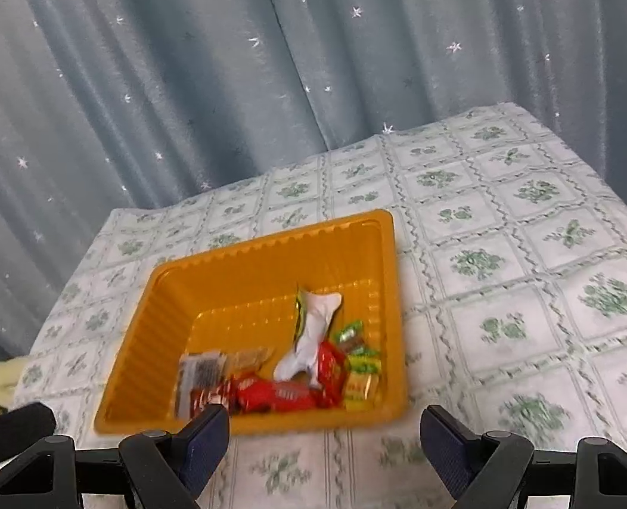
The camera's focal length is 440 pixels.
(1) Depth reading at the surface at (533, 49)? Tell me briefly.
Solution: 682 millimeters from the camera.
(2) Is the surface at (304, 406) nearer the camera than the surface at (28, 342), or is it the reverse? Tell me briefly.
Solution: The surface at (304, 406) sits closer.
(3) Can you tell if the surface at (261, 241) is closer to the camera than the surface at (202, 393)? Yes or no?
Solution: no
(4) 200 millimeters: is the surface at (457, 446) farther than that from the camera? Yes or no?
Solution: no
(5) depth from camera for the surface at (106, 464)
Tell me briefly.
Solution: I'd estimate 78 millimeters.
